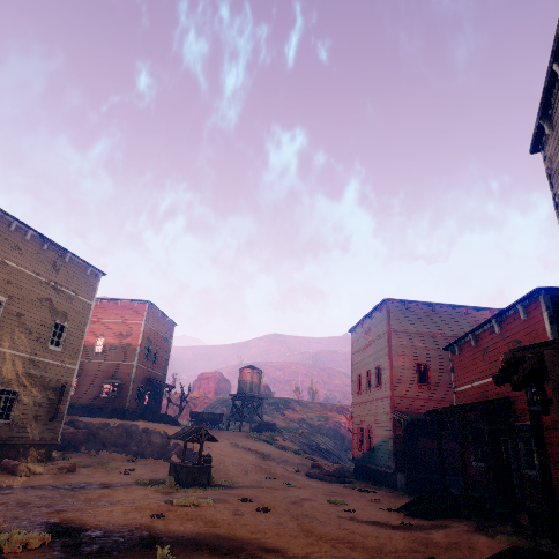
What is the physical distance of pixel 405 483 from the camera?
19183 mm

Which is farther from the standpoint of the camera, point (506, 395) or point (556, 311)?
point (506, 395)

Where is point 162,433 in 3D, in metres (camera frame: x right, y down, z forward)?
(-8.33, 10.91, 25.30)

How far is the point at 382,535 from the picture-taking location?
986 cm

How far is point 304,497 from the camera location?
48.1 ft

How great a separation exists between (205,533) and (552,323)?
37.0 ft

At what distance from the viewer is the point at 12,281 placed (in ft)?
56.6

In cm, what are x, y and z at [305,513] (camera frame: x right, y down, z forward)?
(79, 743, 1158)

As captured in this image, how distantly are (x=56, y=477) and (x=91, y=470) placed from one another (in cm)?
312

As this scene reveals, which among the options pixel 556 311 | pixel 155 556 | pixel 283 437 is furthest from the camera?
pixel 283 437

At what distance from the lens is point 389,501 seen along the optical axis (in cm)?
1555

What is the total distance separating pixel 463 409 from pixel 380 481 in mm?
12238

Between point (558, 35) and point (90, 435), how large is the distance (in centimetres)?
3028

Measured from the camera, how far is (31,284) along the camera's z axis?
60.0 feet

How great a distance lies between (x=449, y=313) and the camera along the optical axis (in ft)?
81.0

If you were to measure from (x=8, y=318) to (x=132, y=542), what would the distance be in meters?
14.4

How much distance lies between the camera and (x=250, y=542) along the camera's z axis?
8.05 m

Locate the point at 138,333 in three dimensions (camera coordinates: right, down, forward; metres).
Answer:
(-13.58, 5.17, 34.36)

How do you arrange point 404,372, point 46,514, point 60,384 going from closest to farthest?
point 46,514, point 60,384, point 404,372

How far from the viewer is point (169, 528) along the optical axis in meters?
8.43

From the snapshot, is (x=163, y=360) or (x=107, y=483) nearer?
(x=107, y=483)

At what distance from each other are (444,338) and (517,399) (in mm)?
11258

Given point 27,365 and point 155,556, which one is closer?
point 155,556
